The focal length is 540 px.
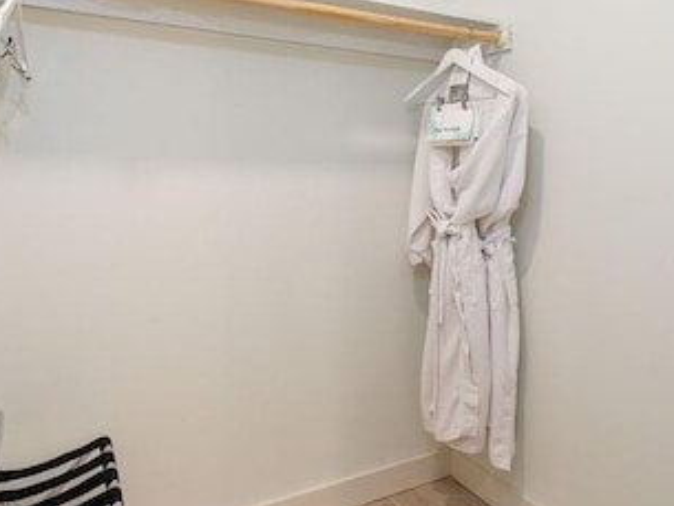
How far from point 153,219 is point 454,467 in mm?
1427

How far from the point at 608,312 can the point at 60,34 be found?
1641mm

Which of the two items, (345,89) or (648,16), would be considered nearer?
(648,16)

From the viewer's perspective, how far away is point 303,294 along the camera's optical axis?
1.79 meters

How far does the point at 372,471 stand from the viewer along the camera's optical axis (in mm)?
1984

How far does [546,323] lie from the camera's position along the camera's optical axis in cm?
168

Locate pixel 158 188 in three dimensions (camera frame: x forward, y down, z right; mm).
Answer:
(1541, -191, -497)

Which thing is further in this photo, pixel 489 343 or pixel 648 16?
pixel 489 343

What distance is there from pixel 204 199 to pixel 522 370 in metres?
1.14

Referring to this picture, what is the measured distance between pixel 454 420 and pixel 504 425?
16 cm

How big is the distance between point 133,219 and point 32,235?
0.24 m

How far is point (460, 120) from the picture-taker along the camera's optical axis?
160cm

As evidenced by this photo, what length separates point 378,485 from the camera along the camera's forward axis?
6.54 feet

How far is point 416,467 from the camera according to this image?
2064mm

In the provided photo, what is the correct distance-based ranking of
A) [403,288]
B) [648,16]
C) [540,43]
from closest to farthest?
1. [648,16]
2. [540,43]
3. [403,288]

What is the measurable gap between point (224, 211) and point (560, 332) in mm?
1085

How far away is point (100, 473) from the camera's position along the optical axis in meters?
1.42

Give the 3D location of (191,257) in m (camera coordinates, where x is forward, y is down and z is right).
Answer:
(1.62, 0.00, -0.42)

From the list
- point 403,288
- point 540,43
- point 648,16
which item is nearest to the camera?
point 648,16

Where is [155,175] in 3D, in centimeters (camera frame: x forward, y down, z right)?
(153, -23, -50)

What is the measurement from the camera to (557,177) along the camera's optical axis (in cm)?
157

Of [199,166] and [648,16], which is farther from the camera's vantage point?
[199,166]

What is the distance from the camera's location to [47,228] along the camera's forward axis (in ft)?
4.72
